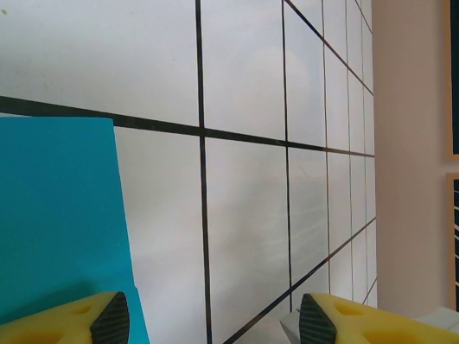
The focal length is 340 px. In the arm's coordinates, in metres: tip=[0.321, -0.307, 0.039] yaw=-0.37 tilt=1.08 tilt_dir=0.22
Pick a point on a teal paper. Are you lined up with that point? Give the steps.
Teal paper: pixel (30, 231)
Where the gripper would land, going straight down: (128, 290)
Error right in the image ~ -0.033 m
Error up in the image ~ 0.022 m
Image right, in the arm's axes = (cos(yaw), sin(yaw)) = (cos(-0.37), sin(-0.37)) = (0.932, -0.362)
Image up, in the arm's axes = (-sin(yaw), cos(yaw)) = (0.362, 0.932)
Move = error right * image right + error up * image up = -0.033 * (0.932, -0.362) + 0.022 * (0.362, 0.932) = (-0.023, 0.032) m
New position = tip + move = (0.321, -0.307) + (-0.023, 0.032) = (0.298, -0.275) m
Length of the move = sqrt((-0.023)**2 + 0.032**2) = 0.039 m
Lined up (within 0.02 m)? 0.039 >= 0.02, so no
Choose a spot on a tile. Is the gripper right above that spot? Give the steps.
Tile: pixel (245, 172)
Where the gripper would land, going straight down: (128, 290)
Error right in the image ~ 0.082 m
Error up in the image ~ 0.045 m
Image right, in the arm's axes = (cos(yaw), sin(yaw)) = (cos(-0.37), sin(-0.37)) = (0.932, -0.362)
Image up, in the arm's axes = (-sin(yaw), cos(yaw)) = (0.362, 0.932)
Move = error right * image right + error up * image up = 0.082 * (0.932, -0.362) + 0.045 * (0.362, 0.932) = (0.093, 0.012) m
New position = tip + move = (0.321, -0.307) + (0.093, 0.012) = (0.414, -0.295) m
Length of the move = sqrt(0.093**2 + 0.012**2) = 0.094 m
Lined up (within 0.02 m)? 0.094 >= 0.02, so no
